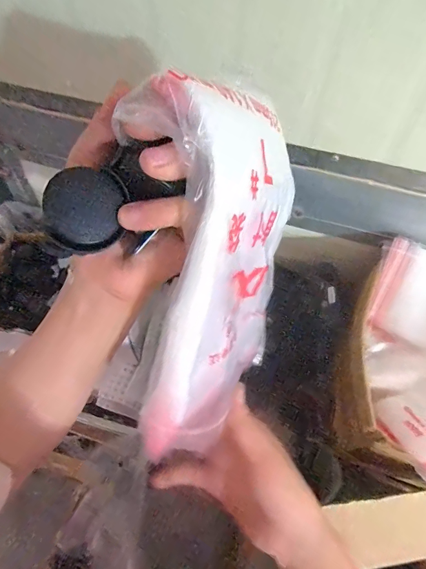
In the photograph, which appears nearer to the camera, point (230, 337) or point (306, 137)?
point (230, 337)

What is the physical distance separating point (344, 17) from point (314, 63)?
0.047 meters

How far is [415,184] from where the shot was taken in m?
0.441

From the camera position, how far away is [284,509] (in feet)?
0.918

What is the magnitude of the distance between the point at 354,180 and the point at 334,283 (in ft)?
0.471

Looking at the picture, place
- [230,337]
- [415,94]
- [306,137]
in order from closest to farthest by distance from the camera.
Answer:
[230,337], [415,94], [306,137]

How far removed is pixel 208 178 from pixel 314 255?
15.32 inches

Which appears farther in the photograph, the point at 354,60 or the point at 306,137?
the point at 306,137

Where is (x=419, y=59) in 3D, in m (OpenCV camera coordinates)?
(0.199, -0.217, 0.346)

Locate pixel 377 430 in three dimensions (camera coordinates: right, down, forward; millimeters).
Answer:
(175, 156, 381)

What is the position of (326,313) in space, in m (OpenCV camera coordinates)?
(0.161, 0.042, 0.510)

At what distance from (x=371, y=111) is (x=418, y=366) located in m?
0.303

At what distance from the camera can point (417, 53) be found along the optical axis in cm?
34.3

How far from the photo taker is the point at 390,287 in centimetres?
47.6

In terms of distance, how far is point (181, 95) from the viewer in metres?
0.154

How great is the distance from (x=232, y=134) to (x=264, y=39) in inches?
10.78

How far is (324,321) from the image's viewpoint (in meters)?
0.507

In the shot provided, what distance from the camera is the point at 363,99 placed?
390 mm

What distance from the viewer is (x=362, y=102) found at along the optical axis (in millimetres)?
392

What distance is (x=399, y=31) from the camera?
1.091 feet

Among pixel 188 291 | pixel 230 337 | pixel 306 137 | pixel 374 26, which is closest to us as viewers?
pixel 188 291

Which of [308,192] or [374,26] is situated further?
[308,192]
